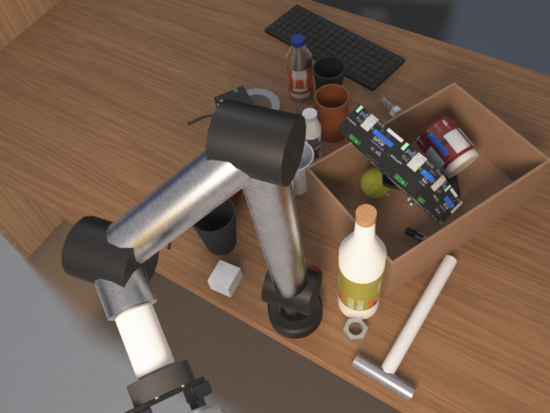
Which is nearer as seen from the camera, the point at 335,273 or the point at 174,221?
the point at 174,221

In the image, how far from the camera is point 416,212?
115.5cm

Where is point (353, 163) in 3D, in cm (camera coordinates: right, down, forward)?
(16.2, -8.9, 117.4)

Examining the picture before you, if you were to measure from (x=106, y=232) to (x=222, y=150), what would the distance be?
0.589ft

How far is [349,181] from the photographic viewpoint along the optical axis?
1.212 meters

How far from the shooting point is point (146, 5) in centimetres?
161.8

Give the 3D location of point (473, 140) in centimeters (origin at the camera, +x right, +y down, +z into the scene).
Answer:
(42.9, -14.2, 122.3)

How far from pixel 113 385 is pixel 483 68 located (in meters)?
1.365

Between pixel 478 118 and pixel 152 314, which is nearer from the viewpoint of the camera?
pixel 152 314

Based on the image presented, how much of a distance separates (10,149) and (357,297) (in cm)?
91.0

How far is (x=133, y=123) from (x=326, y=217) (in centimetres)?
54.7

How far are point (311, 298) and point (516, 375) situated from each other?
38.0 centimetres

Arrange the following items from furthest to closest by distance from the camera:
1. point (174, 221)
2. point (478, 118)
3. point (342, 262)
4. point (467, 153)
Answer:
point (478, 118), point (467, 153), point (342, 262), point (174, 221)

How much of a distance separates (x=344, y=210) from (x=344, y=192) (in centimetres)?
17.0

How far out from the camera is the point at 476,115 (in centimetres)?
117.0

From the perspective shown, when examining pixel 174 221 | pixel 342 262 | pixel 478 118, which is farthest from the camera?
pixel 478 118

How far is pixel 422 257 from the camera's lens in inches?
40.41

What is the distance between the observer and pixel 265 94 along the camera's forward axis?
4.421 ft

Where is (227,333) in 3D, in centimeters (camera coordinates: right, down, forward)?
(-14.7, 39.7, 177.1)

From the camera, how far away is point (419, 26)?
8.180 feet

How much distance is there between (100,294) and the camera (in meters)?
0.642

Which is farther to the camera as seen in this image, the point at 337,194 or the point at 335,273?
the point at 337,194

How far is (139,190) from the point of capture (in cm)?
124.9
